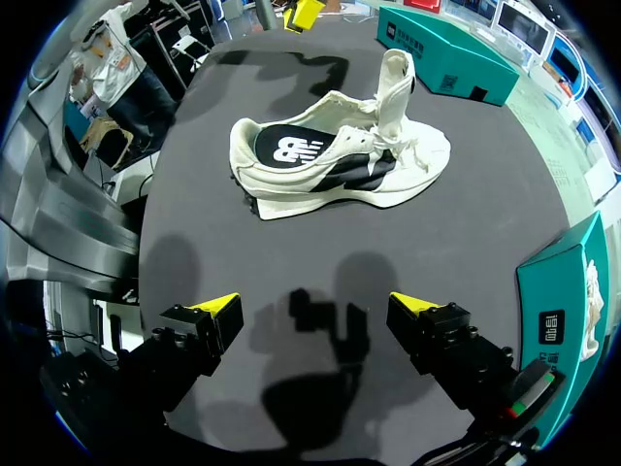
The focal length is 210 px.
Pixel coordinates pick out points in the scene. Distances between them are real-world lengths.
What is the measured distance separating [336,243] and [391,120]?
15.1 cm

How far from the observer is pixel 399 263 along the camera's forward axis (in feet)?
0.76

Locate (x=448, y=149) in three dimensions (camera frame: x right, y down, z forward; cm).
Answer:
(18.7, -10.2, 23.0)

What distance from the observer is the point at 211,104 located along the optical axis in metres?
0.37

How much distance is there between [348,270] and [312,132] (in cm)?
16.5

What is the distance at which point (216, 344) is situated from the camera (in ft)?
0.24

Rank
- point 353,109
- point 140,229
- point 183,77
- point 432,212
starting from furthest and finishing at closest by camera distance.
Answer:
1. point 183,77
2. point 140,229
3. point 432,212
4. point 353,109

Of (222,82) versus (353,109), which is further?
(222,82)

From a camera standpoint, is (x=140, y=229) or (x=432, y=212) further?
(x=140, y=229)

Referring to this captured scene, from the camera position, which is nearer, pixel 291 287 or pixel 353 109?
pixel 353 109

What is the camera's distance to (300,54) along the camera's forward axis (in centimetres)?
42.9

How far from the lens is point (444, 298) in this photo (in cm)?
20.9

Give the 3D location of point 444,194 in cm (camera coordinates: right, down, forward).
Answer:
(19.1, -4.2, 25.7)

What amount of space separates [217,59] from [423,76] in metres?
0.65

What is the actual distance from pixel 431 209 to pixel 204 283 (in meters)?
0.32

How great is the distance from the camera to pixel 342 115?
0.20 metres

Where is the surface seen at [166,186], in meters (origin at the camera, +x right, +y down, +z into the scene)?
(-0.269, -0.066, 0.300)

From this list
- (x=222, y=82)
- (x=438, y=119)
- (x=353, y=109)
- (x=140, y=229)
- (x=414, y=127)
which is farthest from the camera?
(x=140, y=229)

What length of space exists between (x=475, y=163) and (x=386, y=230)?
9.05 inches

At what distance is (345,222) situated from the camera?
0.25 m

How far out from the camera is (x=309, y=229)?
10.00 inches

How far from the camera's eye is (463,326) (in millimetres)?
61

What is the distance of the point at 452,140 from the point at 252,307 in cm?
41.7
